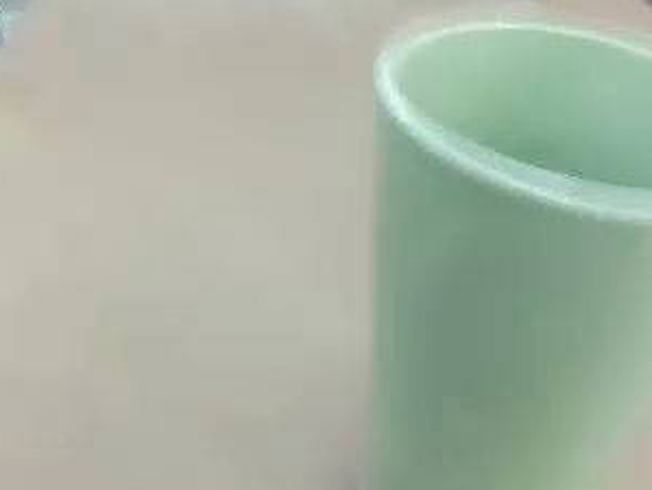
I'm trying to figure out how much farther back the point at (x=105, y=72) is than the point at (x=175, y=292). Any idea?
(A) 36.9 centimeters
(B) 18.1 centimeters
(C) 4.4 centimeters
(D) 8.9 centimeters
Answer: B
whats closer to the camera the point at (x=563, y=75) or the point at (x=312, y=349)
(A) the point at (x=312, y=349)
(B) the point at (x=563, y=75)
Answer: B
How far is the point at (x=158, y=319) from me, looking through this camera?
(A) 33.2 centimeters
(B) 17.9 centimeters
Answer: A
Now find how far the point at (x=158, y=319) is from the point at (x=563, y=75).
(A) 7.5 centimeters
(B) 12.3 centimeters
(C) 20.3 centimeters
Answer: C
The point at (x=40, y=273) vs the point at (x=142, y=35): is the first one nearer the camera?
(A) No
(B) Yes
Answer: B
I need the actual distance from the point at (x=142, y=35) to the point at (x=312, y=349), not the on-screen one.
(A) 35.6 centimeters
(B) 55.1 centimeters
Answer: A
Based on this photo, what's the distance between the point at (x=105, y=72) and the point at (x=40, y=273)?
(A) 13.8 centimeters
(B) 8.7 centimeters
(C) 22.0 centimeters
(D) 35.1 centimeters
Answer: C
